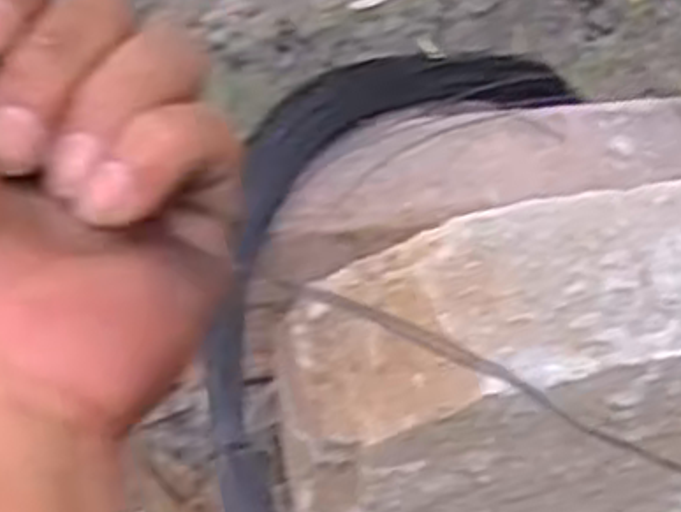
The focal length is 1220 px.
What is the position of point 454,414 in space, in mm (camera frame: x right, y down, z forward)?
(52, 71, 547)

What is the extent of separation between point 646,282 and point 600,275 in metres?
0.022

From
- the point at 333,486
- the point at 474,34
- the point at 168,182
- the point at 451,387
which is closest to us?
the point at 168,182

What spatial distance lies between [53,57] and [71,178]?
2.6 cm

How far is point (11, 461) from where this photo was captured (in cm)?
20.9

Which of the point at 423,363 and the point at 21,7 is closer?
the point at 21,7

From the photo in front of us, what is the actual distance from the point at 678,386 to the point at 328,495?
18.7 cm

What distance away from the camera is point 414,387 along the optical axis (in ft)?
1.833

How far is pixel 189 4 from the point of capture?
3.190 ft

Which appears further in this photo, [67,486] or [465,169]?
[465,169]

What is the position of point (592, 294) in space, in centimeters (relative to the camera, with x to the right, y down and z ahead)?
(11.6, 1.8, 55.6)

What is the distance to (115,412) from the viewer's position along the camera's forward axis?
0.222 metres

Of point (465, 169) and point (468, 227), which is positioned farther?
point (465, 169)

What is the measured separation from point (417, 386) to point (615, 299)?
99 millimetres

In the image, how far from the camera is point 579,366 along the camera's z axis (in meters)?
0.539

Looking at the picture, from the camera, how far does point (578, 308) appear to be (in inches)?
21.76

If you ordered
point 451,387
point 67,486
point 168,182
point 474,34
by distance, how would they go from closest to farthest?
1. point 67,486
2. point 168,182
3. point 451,387
4. point 474,34

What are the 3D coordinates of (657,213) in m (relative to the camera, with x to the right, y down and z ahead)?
(0.153, -0.020, 0.584)

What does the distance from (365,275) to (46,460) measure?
1.287 ft

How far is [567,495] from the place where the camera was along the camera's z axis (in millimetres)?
639

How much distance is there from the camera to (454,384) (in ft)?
1.795

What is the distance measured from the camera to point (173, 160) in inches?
9.65

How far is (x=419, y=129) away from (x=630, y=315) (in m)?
0.189
